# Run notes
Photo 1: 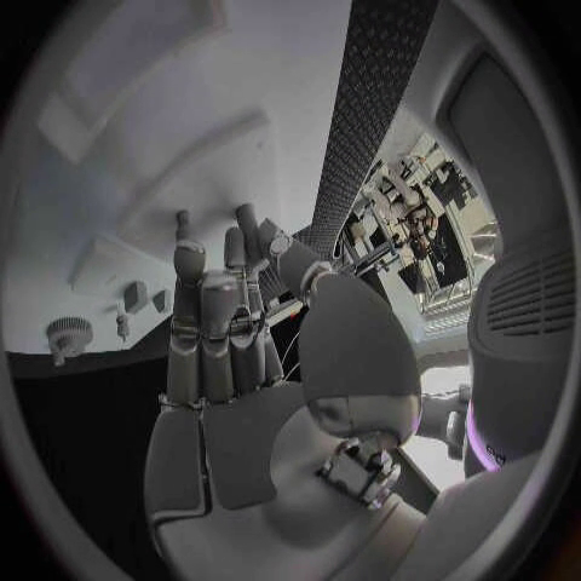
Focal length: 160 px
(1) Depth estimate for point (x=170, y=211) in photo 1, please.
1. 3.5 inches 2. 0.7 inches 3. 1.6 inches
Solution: 1. 3.5 inches
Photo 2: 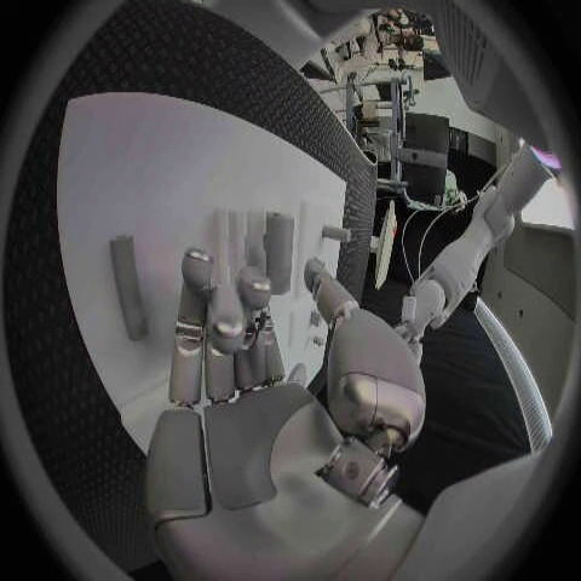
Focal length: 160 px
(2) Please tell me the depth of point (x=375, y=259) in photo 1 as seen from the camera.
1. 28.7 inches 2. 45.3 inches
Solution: 2. 45.3 inches
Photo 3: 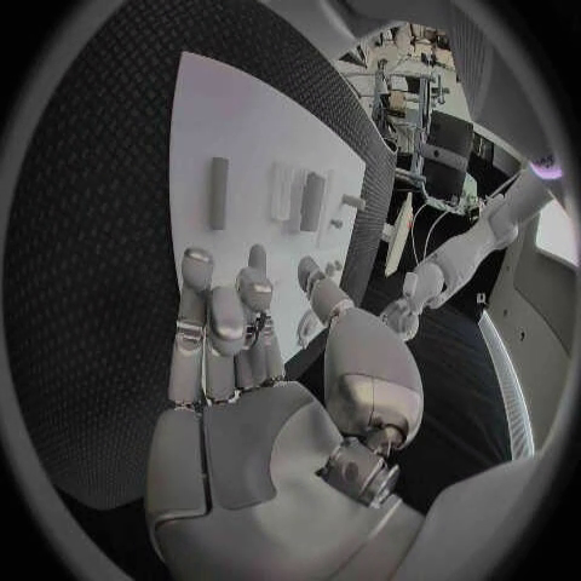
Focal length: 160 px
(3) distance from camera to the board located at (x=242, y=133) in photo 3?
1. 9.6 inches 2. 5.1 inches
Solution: 2. 5.1 inches
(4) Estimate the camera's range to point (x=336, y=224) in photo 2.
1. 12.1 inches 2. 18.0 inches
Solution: 1. 12.1 inches
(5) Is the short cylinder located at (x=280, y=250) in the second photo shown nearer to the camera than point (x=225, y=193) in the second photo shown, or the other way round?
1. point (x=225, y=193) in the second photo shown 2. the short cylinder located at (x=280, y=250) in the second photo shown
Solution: 1. point (x=225, y=193) in the second photo shown
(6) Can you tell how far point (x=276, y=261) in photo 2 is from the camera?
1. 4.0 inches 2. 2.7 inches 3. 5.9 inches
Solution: 3. 5.9 inches
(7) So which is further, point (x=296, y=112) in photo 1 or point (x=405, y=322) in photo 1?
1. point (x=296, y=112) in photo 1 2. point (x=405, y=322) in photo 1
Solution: 2. point (x=405, y=322) in photo 1
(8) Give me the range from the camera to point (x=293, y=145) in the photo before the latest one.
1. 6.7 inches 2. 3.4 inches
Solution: 1. 6.7 inches
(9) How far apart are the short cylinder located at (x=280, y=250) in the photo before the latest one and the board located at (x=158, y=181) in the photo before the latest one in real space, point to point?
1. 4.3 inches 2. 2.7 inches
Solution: 1. 4.3 inches
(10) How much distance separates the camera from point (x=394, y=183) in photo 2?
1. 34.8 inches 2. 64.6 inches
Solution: 1. 34.8 inches
